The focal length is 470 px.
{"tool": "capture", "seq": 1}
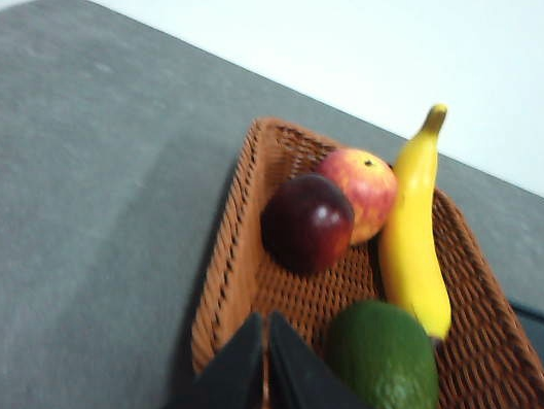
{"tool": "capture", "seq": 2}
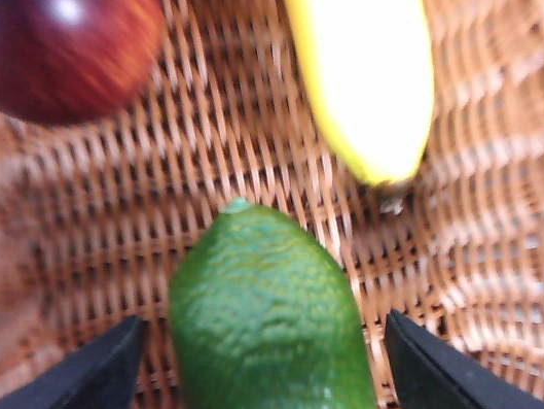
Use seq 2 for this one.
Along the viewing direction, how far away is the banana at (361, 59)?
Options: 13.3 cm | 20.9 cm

13.3 cm

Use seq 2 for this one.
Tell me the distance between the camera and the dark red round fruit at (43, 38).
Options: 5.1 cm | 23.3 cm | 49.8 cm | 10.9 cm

10.9 cm

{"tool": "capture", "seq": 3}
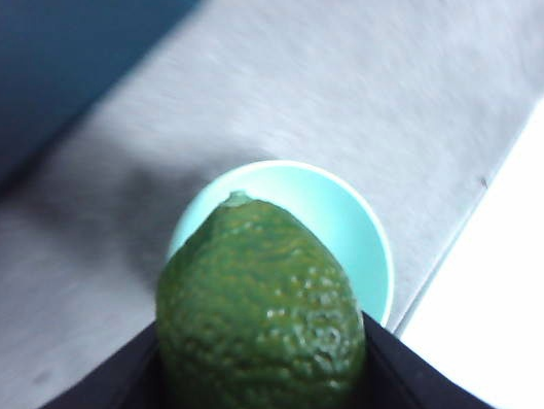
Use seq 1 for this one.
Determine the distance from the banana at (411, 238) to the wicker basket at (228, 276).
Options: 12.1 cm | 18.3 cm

18.3 cm

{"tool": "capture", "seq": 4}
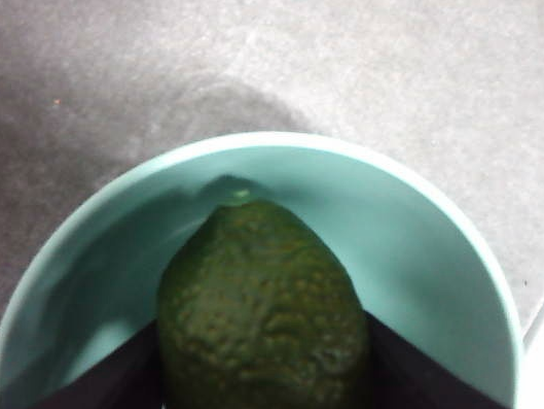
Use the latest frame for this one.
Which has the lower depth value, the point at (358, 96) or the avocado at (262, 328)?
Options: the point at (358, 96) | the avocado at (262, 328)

the avocado at (262, 328)

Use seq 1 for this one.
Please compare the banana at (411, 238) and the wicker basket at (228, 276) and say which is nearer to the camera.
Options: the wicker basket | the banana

the wicker basket

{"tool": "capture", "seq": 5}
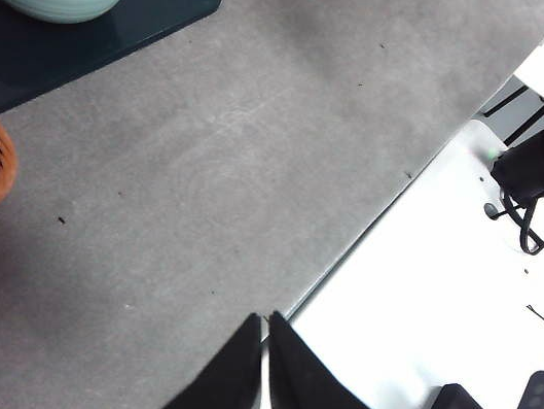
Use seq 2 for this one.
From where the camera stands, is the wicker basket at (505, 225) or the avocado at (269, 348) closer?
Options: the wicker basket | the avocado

the avocado

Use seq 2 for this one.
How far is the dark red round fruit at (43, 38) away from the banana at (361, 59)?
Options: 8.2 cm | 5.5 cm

8.2 cm

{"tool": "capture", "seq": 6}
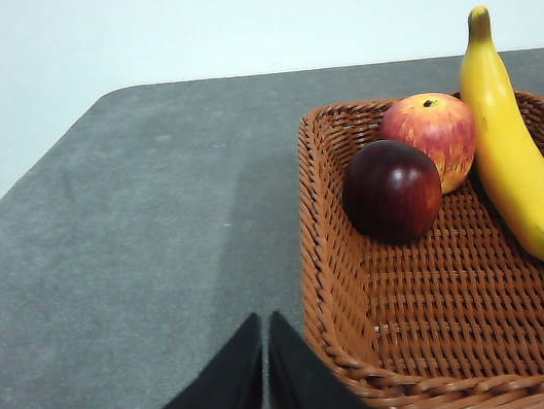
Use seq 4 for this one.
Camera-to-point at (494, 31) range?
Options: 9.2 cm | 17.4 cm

17.4 cm

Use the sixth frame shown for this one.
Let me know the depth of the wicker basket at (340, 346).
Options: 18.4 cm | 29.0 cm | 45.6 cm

18.4 cm

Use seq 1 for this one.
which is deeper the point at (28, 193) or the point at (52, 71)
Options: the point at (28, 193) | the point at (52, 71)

the point at (52, 71)

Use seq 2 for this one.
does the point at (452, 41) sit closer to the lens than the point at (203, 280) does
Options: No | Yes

No

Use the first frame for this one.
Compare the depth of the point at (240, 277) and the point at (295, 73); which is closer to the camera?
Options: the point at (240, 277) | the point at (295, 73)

the point at (240, 277)

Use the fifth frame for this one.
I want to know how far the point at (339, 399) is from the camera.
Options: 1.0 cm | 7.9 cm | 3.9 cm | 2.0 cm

7.9 cm

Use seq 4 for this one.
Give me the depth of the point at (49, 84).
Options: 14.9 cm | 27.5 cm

14.9 cm

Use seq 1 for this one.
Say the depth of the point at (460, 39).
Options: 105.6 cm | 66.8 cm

66.8 cm

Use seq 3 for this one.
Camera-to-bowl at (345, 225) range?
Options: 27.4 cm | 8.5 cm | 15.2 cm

27.4 cm

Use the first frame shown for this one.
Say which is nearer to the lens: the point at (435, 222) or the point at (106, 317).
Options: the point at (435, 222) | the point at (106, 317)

the point at (106, 317)

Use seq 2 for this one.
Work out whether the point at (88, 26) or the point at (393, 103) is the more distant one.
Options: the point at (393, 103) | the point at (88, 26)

the point at (393, 103)

